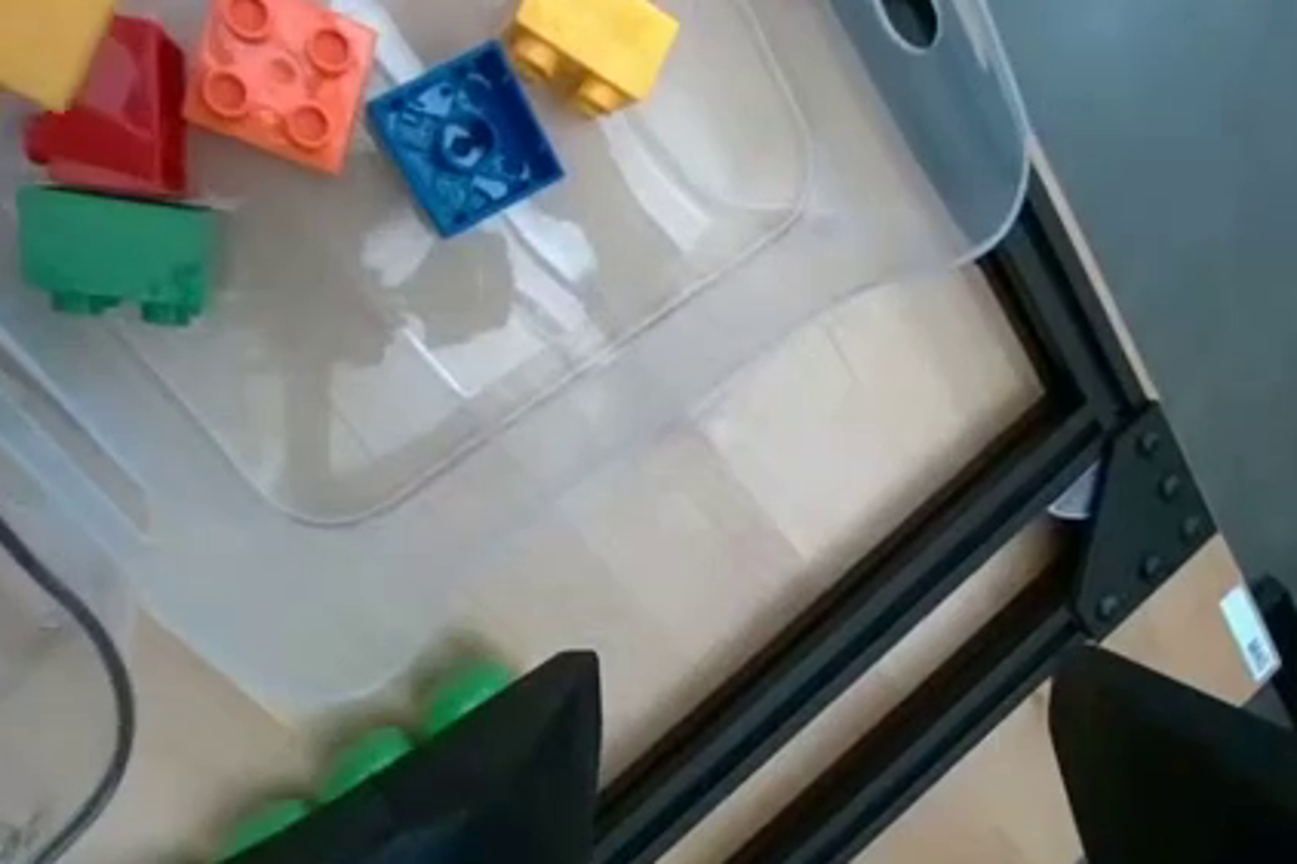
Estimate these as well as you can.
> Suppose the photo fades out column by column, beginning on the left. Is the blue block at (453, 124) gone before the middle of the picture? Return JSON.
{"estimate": "yes"}
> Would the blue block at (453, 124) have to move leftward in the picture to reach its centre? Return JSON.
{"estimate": "no"}
